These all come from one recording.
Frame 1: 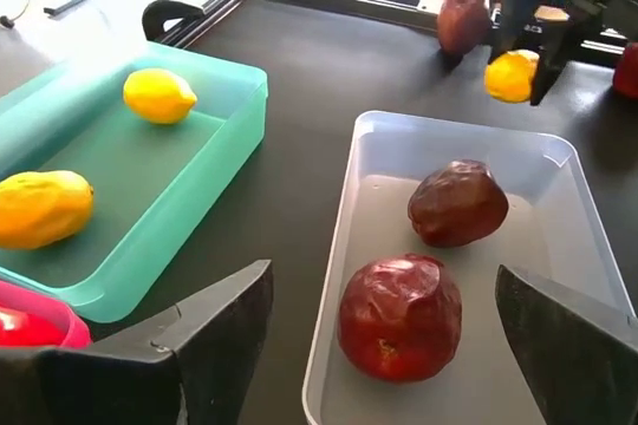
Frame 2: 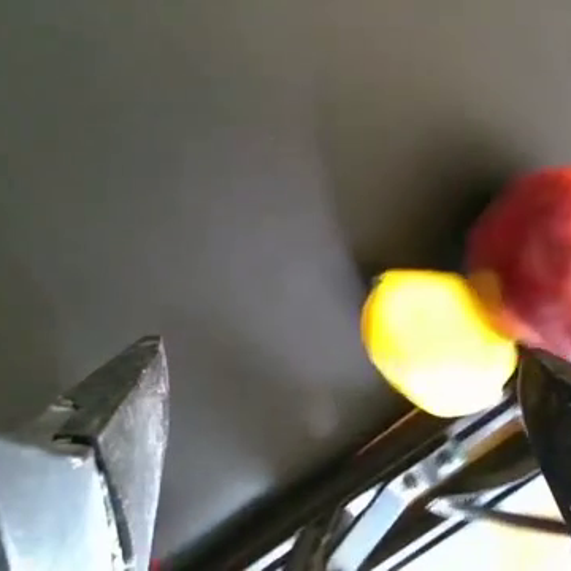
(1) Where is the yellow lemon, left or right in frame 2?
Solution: Right.
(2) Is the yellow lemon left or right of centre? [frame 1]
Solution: Left.
